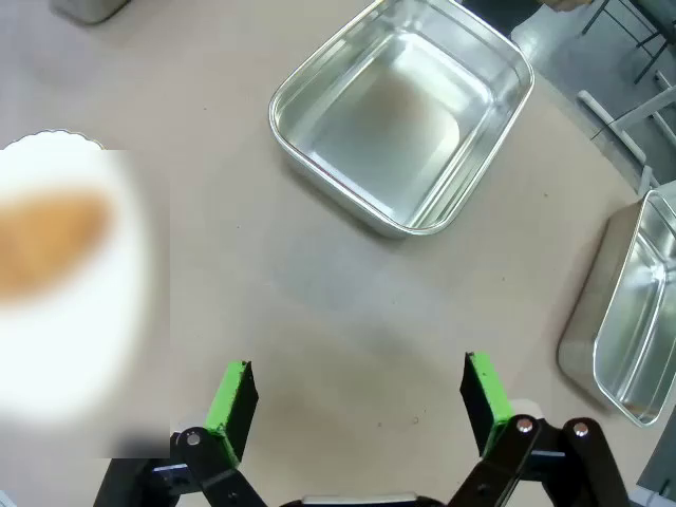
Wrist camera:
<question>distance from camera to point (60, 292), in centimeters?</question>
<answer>around 22.1 cm</answer>
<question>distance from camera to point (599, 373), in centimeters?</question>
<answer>around 27.4 cm</answer>
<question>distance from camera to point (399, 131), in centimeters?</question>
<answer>around 27.4 cm</answer>
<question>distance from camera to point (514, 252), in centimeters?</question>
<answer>around 27.5 cm</answer>
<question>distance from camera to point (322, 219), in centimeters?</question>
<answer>around 25.8 cm</answer>
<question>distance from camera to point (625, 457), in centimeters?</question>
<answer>around 27.0 cm</answer>
